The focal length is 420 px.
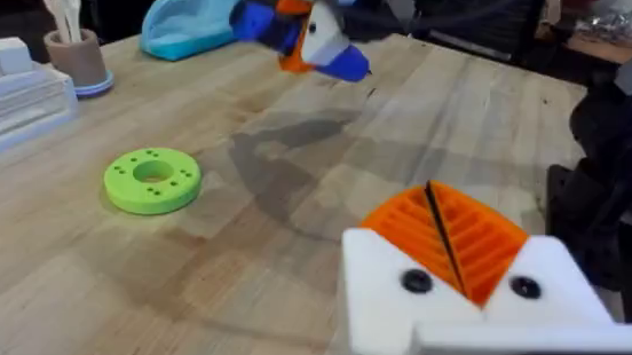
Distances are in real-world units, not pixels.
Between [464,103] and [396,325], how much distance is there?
2.149 ft

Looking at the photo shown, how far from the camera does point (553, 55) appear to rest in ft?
5.52

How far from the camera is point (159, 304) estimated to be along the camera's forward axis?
319mm

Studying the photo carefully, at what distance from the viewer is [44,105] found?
479mm

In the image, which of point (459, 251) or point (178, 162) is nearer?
point (459, 251)

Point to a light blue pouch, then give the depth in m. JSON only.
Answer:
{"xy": [192, 21], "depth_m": 0.684}

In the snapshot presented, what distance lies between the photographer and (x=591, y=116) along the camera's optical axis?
0.40 metres

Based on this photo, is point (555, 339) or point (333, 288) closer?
point (555, 339)

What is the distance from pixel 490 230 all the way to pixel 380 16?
29.7 cm

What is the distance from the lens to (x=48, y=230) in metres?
0.36

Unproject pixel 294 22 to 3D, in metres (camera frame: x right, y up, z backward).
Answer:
(-0.022, 0.160, -0.432)

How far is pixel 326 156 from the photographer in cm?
51.0

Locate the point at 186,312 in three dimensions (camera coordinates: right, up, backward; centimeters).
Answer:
(-9.8, -10.2, -31.6)

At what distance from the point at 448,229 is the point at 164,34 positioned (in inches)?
24.89

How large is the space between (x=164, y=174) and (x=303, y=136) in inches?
7.25

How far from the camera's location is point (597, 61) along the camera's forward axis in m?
1.62

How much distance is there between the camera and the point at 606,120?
38.0 cm

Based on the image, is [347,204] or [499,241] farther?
[347,204]
